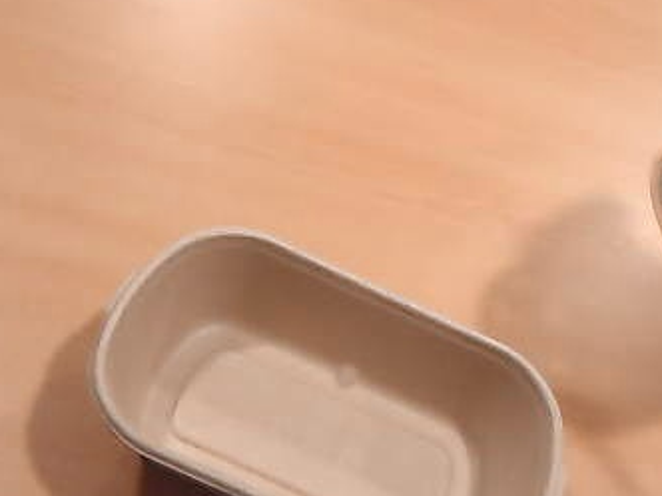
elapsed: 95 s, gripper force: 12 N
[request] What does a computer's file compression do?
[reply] It encodes data so that it takes up less storage space.
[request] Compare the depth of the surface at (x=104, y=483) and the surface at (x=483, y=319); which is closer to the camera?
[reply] the surface at (x=104, y=483)
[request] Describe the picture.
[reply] An empty beige oval-shaped container sits on a light wood-toned surface, with soft shadows around it and the edge of another object at the right.
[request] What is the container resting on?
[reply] A light wooden-looking surface
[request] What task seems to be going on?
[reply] It's not clear, but it may involve picking up the container or putting something in it.
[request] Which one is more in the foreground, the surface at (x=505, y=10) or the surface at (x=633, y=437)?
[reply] the surface at (x=633, y=437)
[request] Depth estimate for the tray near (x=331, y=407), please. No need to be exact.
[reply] 16 inches
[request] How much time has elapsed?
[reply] 95 s
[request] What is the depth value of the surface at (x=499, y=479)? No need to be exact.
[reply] 15 inches
